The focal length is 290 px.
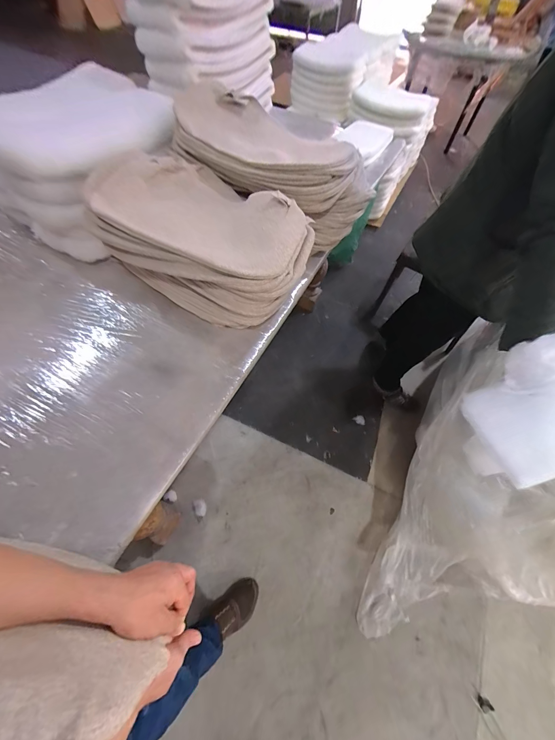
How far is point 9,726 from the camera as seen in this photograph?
241mm

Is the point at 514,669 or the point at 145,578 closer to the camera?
the point at 145,578

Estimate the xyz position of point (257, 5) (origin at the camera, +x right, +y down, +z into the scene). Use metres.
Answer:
(-0.064, -1.141, 0.900)

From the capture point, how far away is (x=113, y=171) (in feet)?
2.085

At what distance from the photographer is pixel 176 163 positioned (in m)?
0.690

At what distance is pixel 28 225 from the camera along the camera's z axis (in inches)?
32.90

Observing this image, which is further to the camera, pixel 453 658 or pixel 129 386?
pixel 453 658

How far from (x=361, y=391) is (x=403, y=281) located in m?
0.780

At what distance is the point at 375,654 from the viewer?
3.079 ft

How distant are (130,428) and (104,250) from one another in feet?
1.705

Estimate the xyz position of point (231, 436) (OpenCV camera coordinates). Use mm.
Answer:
(-214, 308, 1330)

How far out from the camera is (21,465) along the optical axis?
0.530 m

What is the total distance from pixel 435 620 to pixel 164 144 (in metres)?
1.745

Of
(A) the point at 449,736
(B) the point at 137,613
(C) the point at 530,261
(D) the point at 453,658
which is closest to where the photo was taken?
(B) the point at 137,613

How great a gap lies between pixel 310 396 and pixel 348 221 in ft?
2.797

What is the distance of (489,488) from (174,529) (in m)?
1.060

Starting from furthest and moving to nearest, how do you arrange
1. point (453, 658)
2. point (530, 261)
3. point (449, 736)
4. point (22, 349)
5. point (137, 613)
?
1. point (453, 658)
2. point (449, 736)
3. point (22, 349)
4. point (530, 261)
5. point (137, 613)

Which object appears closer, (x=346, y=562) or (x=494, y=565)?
(x=494, y=565)

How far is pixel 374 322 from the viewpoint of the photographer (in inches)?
67.28

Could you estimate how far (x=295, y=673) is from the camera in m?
0.912

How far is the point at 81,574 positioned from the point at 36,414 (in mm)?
377

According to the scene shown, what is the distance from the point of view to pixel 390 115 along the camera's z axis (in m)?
1.720

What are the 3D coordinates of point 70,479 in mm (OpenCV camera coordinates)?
(-374, 199, 520)
